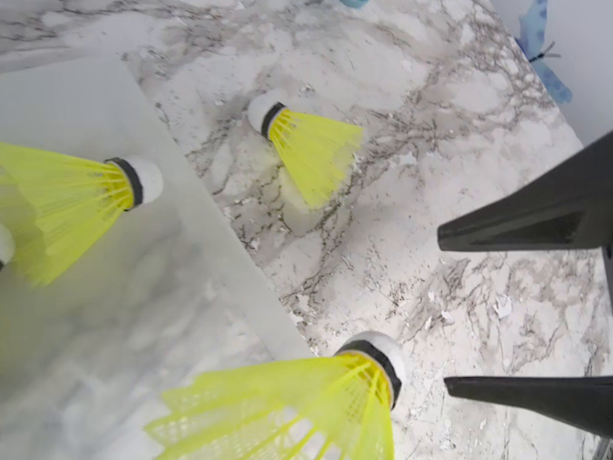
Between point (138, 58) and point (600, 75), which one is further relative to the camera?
point (600, 75)

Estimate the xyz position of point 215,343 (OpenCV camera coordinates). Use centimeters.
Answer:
(-5.1, 6.4, 25.6)

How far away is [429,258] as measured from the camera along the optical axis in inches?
13.28

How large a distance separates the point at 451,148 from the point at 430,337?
0.183m

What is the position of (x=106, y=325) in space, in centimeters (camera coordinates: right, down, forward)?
(-10.3, 4.9, 24.2)

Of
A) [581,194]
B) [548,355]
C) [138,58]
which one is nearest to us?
[581,194]

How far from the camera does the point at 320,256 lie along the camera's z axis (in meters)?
0.303

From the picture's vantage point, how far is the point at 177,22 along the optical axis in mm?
331

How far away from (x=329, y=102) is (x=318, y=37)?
0.062 m

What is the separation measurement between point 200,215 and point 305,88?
0.459 feet

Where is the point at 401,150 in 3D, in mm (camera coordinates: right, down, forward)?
(89, -67, 370)

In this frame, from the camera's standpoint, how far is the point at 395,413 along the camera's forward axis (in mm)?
278

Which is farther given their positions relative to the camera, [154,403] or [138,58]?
[138,58]

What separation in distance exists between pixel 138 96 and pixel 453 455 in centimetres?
31.7

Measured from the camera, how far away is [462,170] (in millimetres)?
392

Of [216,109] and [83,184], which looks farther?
[216,109]

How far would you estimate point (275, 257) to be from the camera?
0.290 meters

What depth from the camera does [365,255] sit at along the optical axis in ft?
1.035

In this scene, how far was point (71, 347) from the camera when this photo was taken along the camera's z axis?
0.765 ft

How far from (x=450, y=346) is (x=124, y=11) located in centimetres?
32.4

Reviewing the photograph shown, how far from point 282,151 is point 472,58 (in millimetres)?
296

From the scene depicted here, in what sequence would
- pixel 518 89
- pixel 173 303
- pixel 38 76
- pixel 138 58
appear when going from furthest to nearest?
1. pixel 518 89
2. pixel 138 58
3. pixel 38 76
4. pixel 173 303

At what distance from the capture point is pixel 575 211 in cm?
12.6
